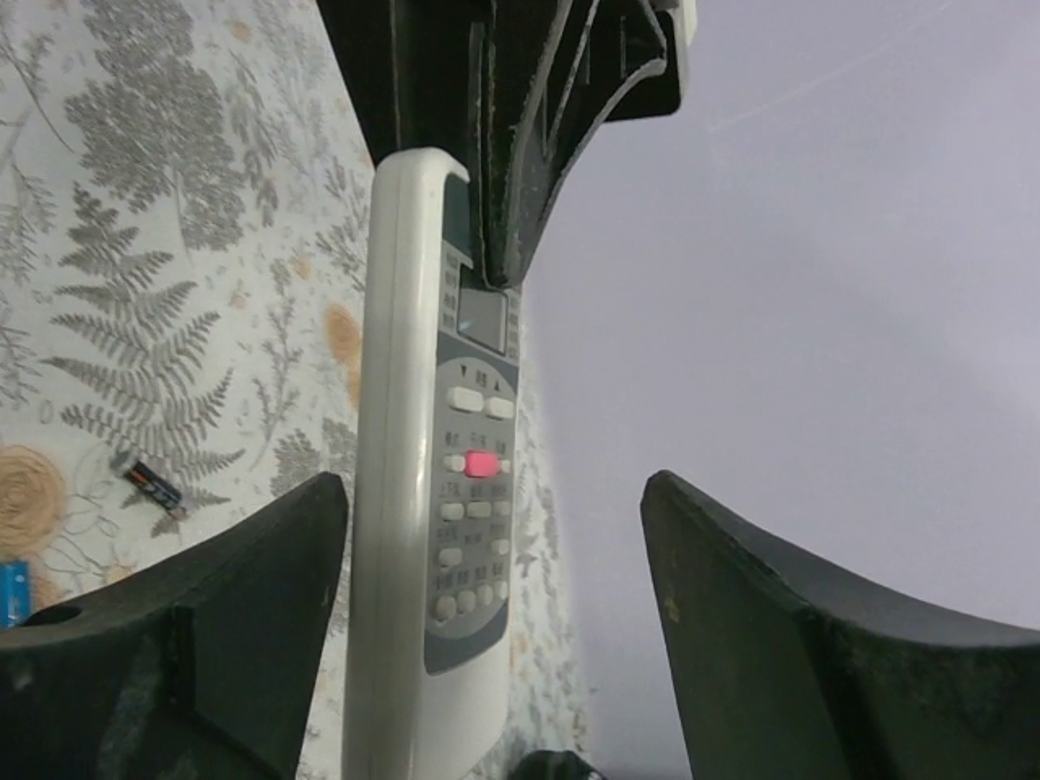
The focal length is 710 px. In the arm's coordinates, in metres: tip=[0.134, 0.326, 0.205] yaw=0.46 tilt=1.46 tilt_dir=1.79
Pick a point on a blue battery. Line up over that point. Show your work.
Blue battery: pixel (13, 572)
Spot straight below the gripper: (474, 486)
Error right in the image ~ 0.019 m (as if seen from straight overhead; perspective puts the point's pixel left of the landing spot)
Error up in the image ~ 0.001 m
Image right, in the arm's axes = (cos(yaw), sin(yaw)) = (cos(0.46), sin(0.46)) = (0.896, 0.444)
Image up, in the arm's axes = (-sin(yaw), cos(yaw)) = (-0.444, 0.896)
Move = error right * image right + error up * image up = 0.019 * (0.896, 0.444) + 0.001 * (-0.444, 0.896) = (0.017, 0.009) m
New position = tip + move = (0.134, 0.326) + (0.017, 0.009) = (0.151, 0.335) m
Distance to move = sqrt(0.017**2 + 0.009**2) = 0.019 m
Lined up to begin with (within 0.02 m)? 0.019 < 0.02, so yes
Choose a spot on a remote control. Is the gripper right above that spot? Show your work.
Remote control: pixel (439, 361)
Spot straight below the gripper: (474, 486)
Error right in the image ~ -0.023 m
Error up in the image ~ 0.018 m
Image right, in the arm's axes = (cos(yaw), sin(yaw)) = (cos(0.46), sin(0.46)) = (0.896, 0.444)
Image up, in the arm's axes = (-sin(yaw), cos(yaw)) = (-0.444, 0.896)
Move = error right * image right + error up * image up = -0.023 * (0.896, 0.444) + 0.018 * (-0.444, 0.896) = (-0.029, 0.006) m
New position = tip + move = (0.134, 0.326) + (-0.029, 0.006) = (0.105, 0.332) m
Distance to move = sqrt((-0.029)**2 + 0.006**2) = 0.030 m
Lined up (within 0.02 m)? 0.030 >= 0.02, so no
